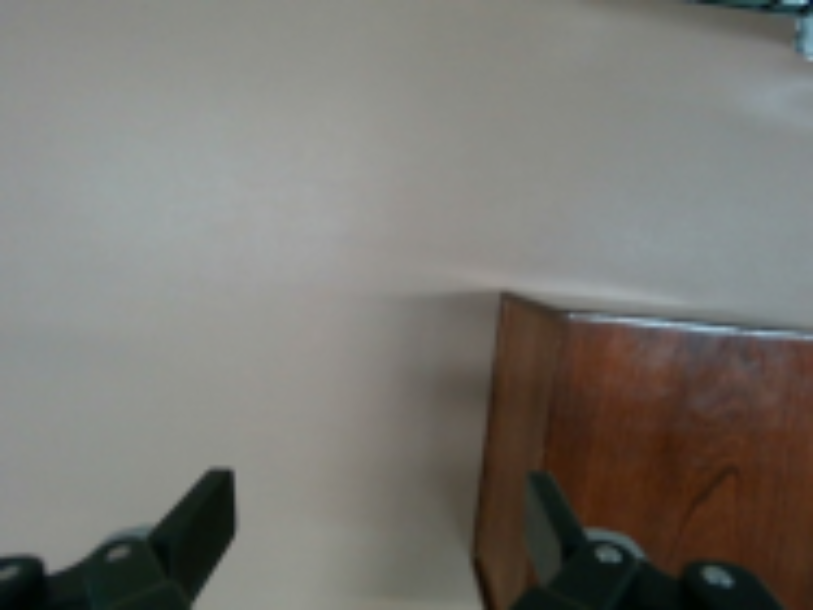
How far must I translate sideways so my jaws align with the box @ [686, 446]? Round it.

Around 0.23m to the right.

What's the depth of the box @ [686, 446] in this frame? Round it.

Its depth is about 0.39m.

